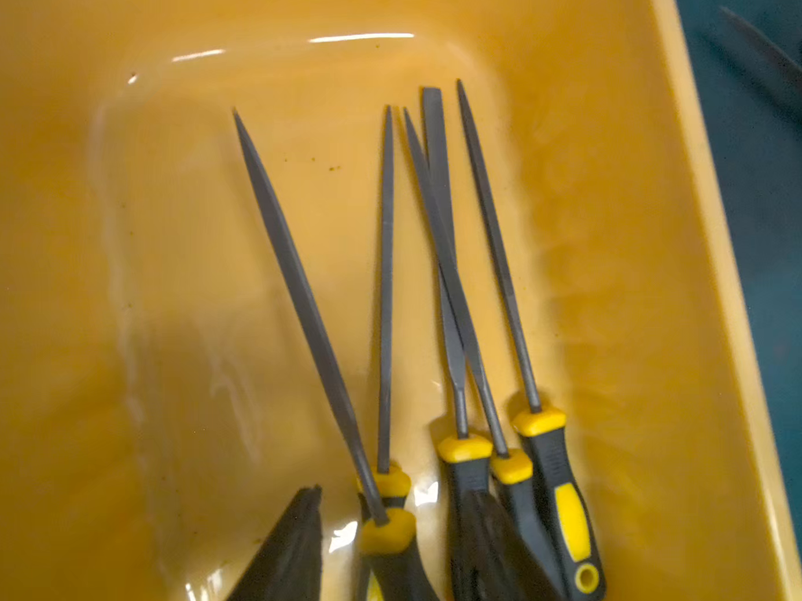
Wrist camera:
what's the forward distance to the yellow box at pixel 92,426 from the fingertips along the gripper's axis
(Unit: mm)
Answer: about 16 millimetres
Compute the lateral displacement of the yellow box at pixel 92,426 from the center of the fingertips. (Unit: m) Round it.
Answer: 0.08 metres left
